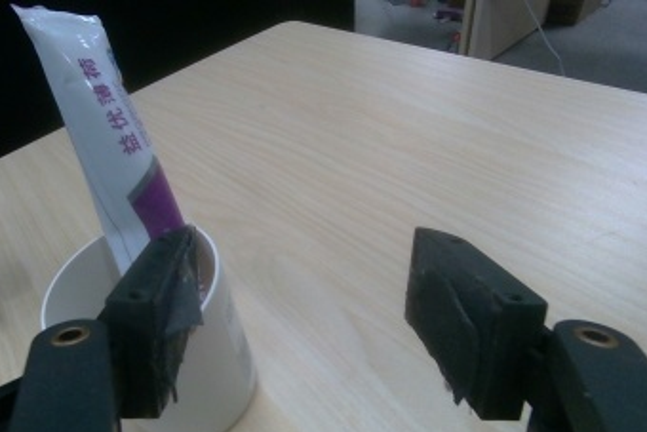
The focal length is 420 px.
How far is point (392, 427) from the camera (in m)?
0.204
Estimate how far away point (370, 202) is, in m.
0.320
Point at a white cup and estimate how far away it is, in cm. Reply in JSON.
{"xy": [217, 368], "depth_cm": 18.3}
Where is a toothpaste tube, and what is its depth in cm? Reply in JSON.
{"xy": [134, 198], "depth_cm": 16.8}
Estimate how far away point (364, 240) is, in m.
0.294
